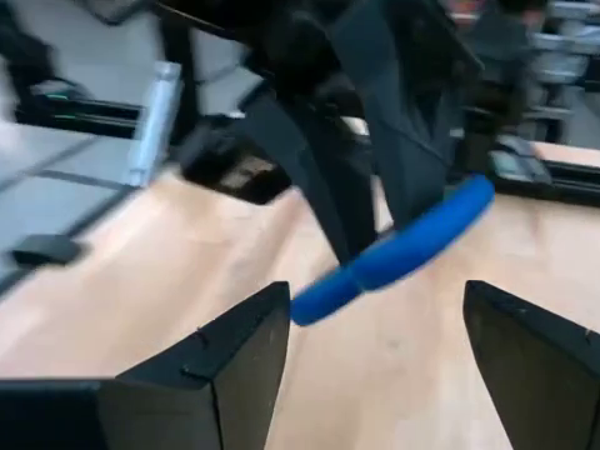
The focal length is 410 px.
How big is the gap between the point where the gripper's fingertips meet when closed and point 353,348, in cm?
18.6

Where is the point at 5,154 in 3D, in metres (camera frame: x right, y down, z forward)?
(-1.656, -0.399, 2.434)

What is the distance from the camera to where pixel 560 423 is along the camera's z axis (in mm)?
64

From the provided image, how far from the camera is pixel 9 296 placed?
1.070 ft

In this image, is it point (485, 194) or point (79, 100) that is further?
point (79, 100)

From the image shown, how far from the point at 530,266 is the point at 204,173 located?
303 millimetres

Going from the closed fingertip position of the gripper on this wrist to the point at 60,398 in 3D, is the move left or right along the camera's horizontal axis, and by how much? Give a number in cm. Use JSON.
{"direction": "left", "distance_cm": 4.1}

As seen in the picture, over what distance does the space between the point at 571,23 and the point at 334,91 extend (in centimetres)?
197.4

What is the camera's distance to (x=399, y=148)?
12.0cm

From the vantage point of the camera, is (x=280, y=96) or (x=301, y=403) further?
(x=301, y=403)

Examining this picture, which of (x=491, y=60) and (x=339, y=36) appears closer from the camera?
(x=339, y=36)

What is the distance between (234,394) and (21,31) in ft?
2.06

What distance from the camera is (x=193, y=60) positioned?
0.49 m

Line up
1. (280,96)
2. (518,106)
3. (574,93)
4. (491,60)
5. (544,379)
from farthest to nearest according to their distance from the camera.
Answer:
(574,93), (518,106), (491,60), (280,96), (544,379)

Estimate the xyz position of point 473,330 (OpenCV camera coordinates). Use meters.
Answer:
(0.043, 0.026, 0.097)

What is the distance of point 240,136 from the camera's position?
0.540 ft

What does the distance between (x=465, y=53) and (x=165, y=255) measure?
11.92 inches

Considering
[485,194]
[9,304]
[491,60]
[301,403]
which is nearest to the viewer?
[485,194]

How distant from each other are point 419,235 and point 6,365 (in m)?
0.29

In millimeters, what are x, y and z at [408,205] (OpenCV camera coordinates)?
(32, -6, 116)

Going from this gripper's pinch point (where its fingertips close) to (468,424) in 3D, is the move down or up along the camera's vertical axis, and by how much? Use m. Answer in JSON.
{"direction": "down", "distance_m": 0.100}

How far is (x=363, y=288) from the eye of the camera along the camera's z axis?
105mm

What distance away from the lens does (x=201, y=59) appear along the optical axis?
50.1 centimetres

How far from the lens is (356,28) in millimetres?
124

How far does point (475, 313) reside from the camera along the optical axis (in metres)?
0.10

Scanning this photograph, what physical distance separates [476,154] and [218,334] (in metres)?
0.45

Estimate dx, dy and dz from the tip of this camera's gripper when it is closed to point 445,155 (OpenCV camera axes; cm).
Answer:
(2.9, -4.3, 2.6)
